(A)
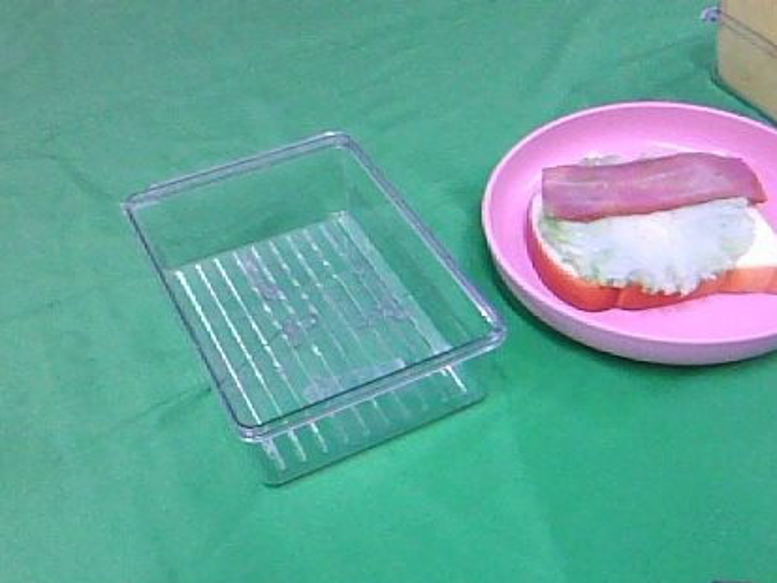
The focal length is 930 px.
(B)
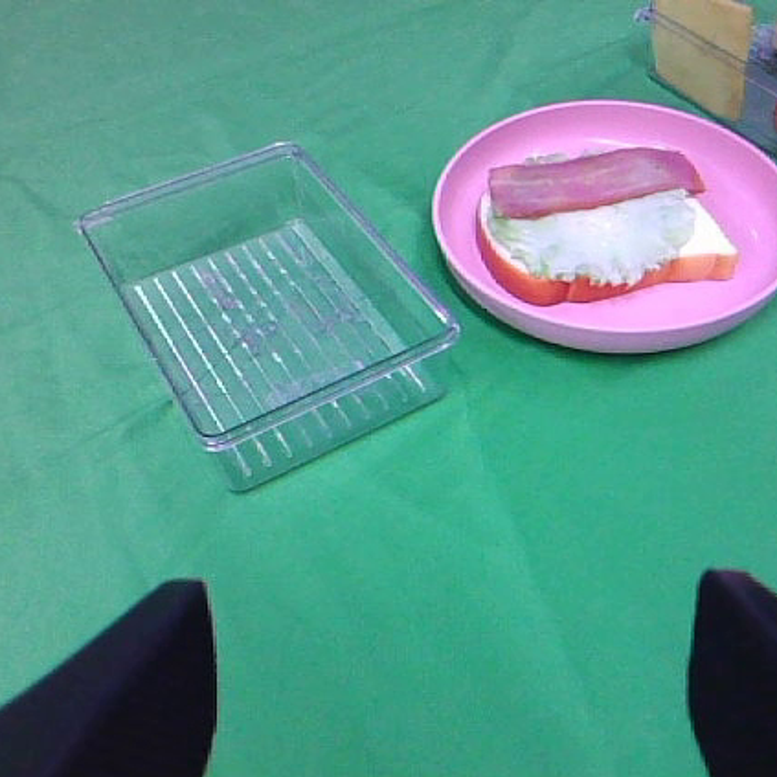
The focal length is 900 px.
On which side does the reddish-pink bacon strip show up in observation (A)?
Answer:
right
